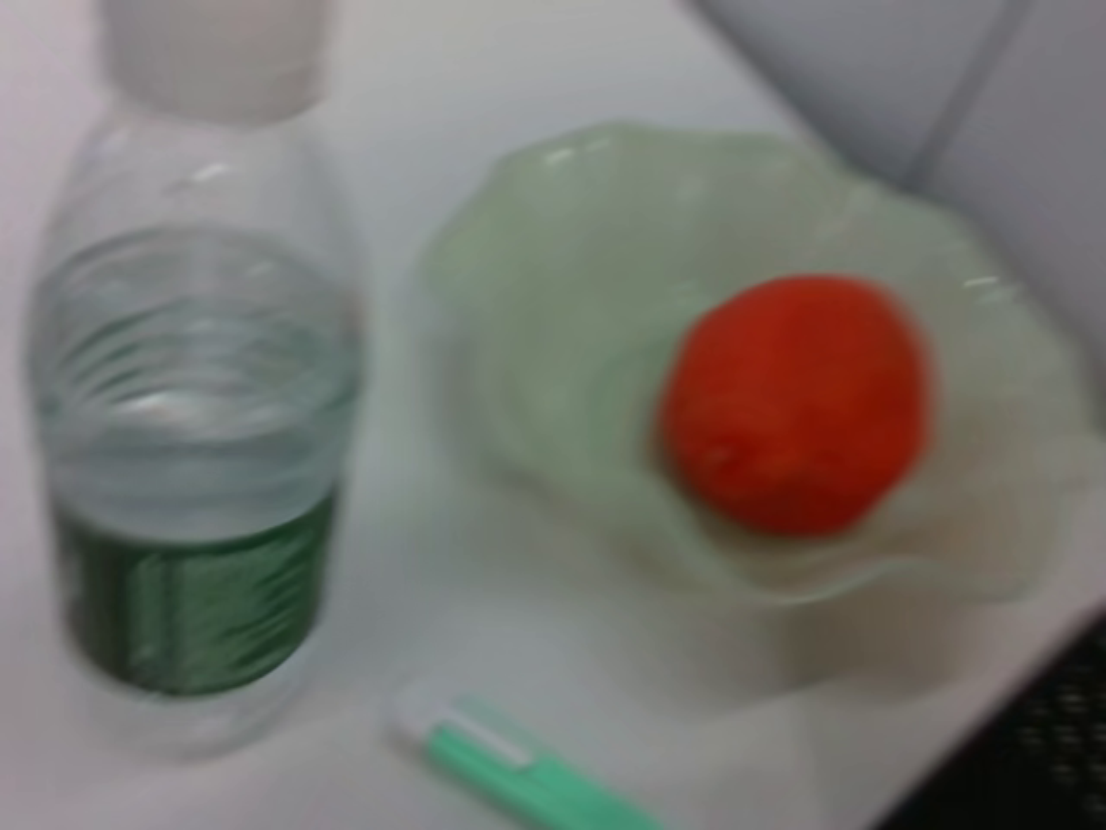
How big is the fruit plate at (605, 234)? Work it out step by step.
Actual span ≈ 21.5 cm
Opposite edges: (448, 225), (1063, 516)
Span in pixels = √((1063 - 448)² + (516 - 225)²) = 680 px
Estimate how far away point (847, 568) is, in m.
0.33
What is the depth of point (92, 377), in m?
0.18
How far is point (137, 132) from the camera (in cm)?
15.8
